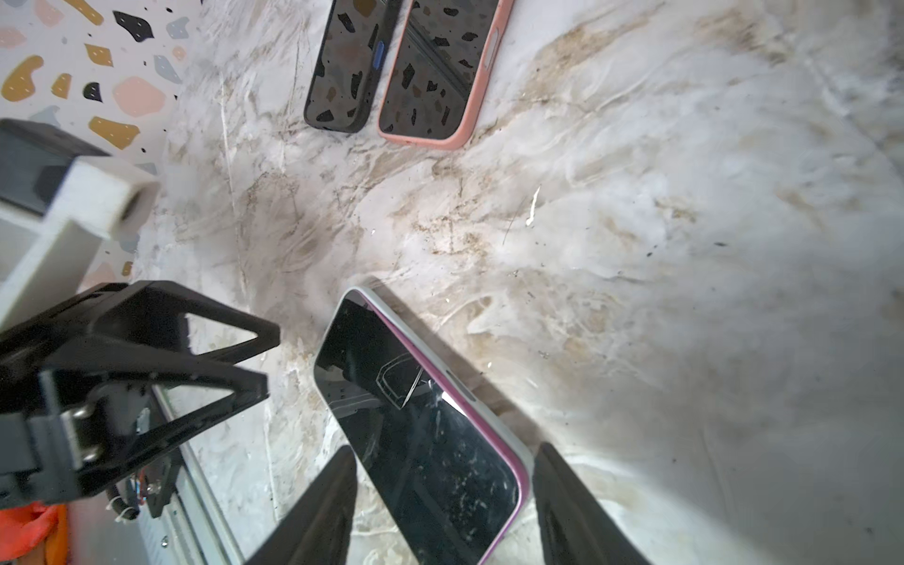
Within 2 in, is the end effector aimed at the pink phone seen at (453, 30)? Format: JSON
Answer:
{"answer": false}
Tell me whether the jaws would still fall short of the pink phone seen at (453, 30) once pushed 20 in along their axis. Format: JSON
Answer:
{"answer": false}
